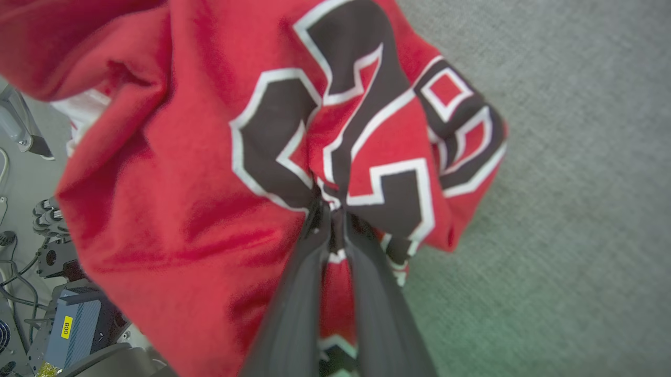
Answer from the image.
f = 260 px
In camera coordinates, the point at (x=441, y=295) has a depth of 8.7 cm.
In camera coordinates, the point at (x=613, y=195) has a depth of 7.8 cm.
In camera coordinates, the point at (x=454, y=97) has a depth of 7.4 cm.
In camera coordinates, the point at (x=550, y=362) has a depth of 7.8 cm.
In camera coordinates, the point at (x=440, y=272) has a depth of 8.8 cm.
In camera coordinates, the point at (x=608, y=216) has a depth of 7.8 cm.
